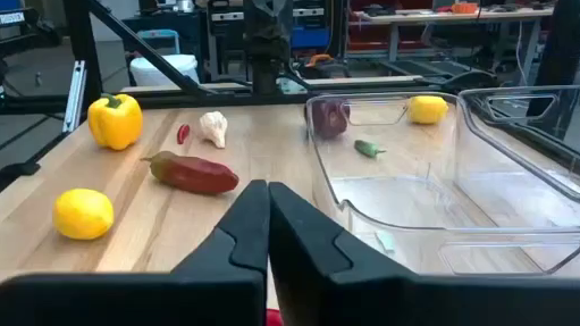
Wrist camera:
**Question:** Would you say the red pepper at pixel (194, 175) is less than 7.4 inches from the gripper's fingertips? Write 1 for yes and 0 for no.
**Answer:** 0

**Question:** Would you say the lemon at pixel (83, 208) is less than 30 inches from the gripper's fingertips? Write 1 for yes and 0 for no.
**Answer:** 1

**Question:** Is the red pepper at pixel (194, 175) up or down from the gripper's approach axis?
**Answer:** down

